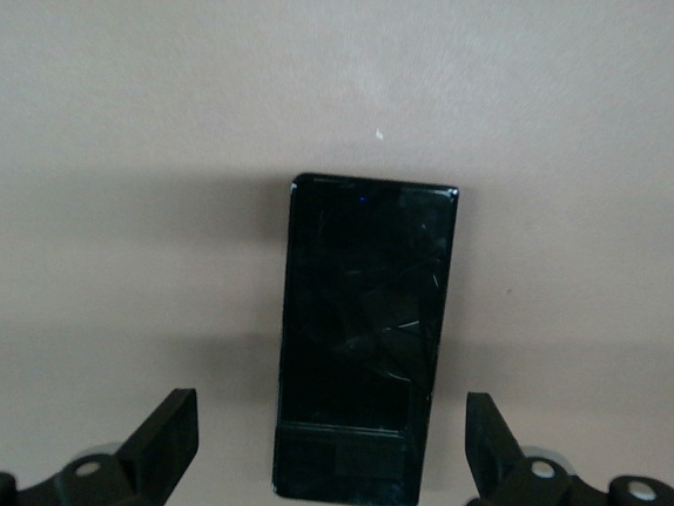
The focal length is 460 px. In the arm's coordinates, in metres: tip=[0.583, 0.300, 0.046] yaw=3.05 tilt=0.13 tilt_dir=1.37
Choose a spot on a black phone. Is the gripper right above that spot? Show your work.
Black phone: pixel (370, 241)
Spot straight below the gripper: (339, 350)
Offset right in the picture ~ 0.015 m
Offset up in the picture ~ 0.049 m
Picture right, in the arm's axes = (cos(yaw), sin(yaw)) = (cos(3.05), sin(3.05)) = (-0.996, 0.091)
Picture up, in the arm's axes = (-sin(yaw), cos(yaw)) = (-0.091, -0.996)
Move = offset right * picture right + offset up * picture up = 0.015 * (-0.996, 0.091) + 0.049 * (-0.091, -0.996) = (-0.019, -0.047) m
Goal = tip + move = (0.583, 0.300) + (-0.019, -0.047) = (0.564, 0.253) m
Distance to move = sqrt((-0.019)**2 + (-0.047)**2) = 0.051 m
Lined up (within 0.02 m)? 0.051 >= 0.02, so no
